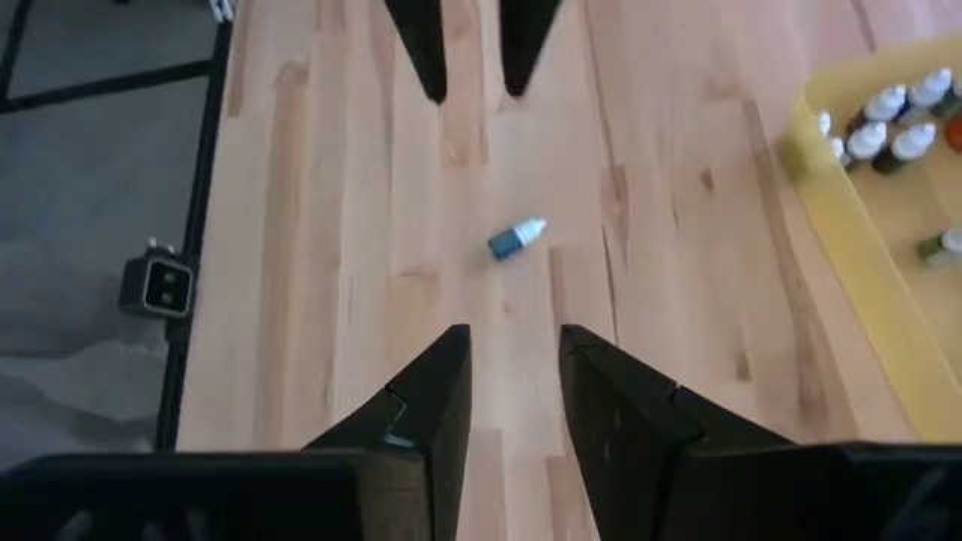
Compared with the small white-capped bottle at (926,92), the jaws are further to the left in the image.
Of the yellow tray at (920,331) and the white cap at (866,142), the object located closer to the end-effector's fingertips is the yellow tray.
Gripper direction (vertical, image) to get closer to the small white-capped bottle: up.
